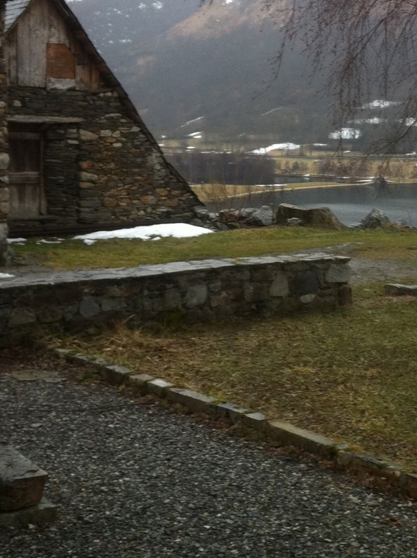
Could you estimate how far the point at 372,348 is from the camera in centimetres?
744

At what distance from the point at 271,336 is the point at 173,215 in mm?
10369

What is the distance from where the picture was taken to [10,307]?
7.42 meters

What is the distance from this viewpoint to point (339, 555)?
3.73m

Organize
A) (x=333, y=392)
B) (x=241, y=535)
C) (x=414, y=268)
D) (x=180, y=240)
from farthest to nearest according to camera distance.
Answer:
1. (x=180, y=240)
2. (x=414, y=268)
3. (x=333, y=392)
4. (x=241, y=535)

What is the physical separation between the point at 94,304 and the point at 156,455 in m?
3.07

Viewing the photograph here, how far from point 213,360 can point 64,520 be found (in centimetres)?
318

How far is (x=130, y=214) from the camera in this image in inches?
695

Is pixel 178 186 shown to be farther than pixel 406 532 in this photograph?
Yes

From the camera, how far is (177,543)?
3835 mm

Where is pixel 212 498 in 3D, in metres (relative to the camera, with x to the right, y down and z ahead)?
(0.03, 1.08, 4.38)

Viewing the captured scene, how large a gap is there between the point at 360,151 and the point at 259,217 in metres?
10.2

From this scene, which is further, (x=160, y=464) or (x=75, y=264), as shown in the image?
(x=75, y=264)

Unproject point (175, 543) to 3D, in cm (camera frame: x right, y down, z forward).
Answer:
(-14, 114, 384)

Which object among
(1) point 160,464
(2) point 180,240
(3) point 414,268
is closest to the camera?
(1) point 160,464

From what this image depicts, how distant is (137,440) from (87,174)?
486 inches

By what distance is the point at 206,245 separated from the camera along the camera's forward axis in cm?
1544

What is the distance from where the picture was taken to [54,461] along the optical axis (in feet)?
16.0

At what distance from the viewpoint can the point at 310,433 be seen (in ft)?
17.1

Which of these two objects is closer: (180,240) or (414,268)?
(414,268)

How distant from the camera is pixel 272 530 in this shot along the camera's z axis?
157 inches

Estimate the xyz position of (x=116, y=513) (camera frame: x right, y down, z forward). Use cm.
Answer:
(-42, 109, 417)

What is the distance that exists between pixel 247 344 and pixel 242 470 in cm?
299
